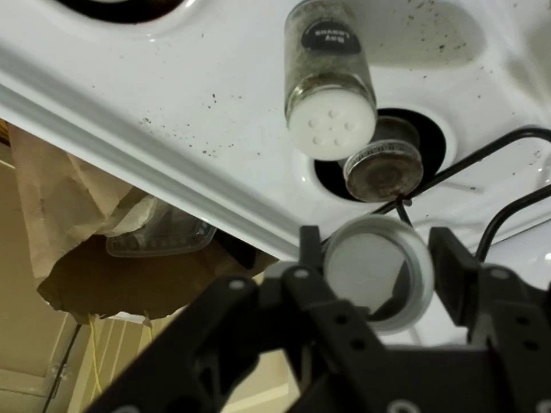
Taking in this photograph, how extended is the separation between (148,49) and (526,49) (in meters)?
0.22

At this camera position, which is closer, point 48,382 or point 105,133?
point 105,133

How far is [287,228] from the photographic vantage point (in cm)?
38.7

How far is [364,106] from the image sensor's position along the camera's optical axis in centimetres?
17.9

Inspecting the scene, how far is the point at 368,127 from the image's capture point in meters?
0.18

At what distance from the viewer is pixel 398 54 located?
0.26 m

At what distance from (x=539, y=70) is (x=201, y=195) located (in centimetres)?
24.9

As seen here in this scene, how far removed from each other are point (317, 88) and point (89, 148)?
0.18 m

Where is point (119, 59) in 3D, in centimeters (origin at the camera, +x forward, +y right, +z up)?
(26.2, -9.5, 9.0)

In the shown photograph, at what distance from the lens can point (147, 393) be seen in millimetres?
82

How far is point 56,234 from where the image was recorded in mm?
465

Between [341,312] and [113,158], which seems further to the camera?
[113,158]

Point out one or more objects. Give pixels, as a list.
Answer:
- lid [365,269]

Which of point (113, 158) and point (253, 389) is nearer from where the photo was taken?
point (113, 158)

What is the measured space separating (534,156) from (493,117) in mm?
62

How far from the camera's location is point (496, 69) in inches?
10.24

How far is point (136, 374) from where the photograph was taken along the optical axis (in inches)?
3.41

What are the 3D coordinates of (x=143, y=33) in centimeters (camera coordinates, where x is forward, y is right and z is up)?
(24.6, -7.6, 9.9)
